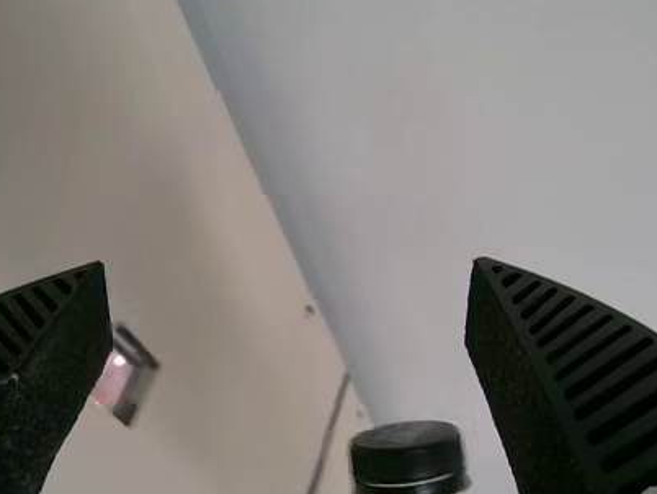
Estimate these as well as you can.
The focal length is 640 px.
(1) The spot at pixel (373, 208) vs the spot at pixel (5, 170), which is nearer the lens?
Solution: spot at pixel (5, 170)
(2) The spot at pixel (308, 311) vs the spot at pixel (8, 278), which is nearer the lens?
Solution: spot at pixel (8, 278)
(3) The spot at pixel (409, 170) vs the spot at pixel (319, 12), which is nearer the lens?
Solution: spot at pixel (319, 12)
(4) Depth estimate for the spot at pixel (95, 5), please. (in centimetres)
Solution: 38.8
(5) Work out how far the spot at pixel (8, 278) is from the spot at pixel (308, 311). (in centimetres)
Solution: 43.5
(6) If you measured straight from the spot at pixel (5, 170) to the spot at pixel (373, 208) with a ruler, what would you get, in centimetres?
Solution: 36.9
